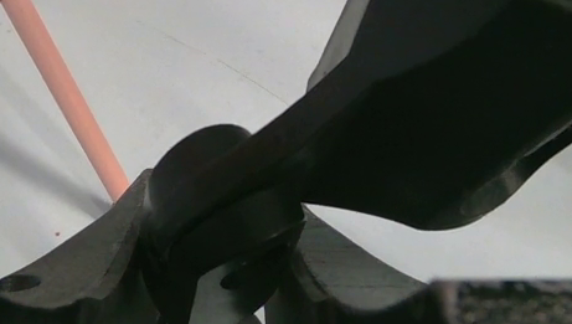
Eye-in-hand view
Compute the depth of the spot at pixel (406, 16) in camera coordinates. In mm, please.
71
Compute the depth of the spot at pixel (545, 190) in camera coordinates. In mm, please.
388
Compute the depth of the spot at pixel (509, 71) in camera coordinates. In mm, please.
68
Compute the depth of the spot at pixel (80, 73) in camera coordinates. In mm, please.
362
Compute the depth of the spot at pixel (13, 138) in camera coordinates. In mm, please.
329
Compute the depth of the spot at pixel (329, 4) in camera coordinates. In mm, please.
438
